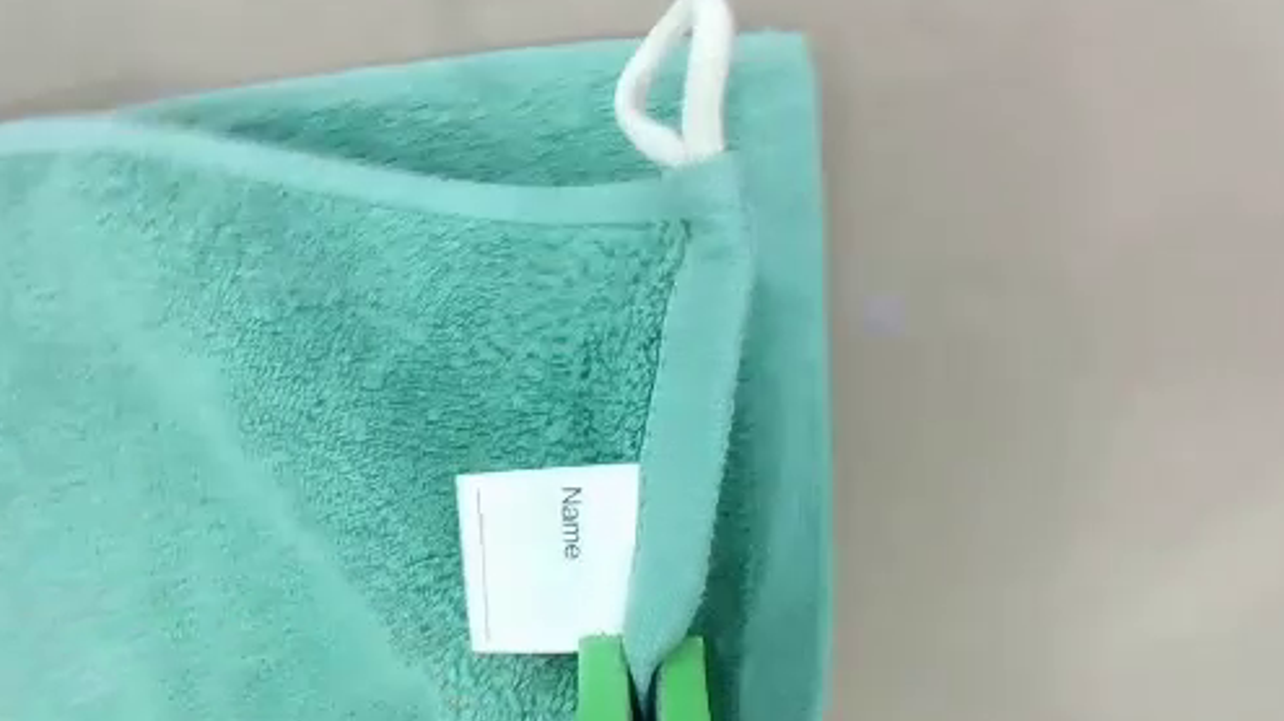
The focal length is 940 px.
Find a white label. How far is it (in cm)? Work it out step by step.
Position in the image: (546, 553)
Edges: (547, 470), (558, 654)
Size in pixels = sqrt((558 - 547)**2 + (654 - 470)**2) = 184 px
Real size ~ 2.9 cm
Distance = focal length * real size / size in pixels = 940 * 2.9 / 184 = 14.8 cm
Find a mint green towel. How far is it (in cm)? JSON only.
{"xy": [224, 395], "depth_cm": 20.7}
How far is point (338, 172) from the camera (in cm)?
18.9
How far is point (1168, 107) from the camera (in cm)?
19.8
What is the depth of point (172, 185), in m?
0.19
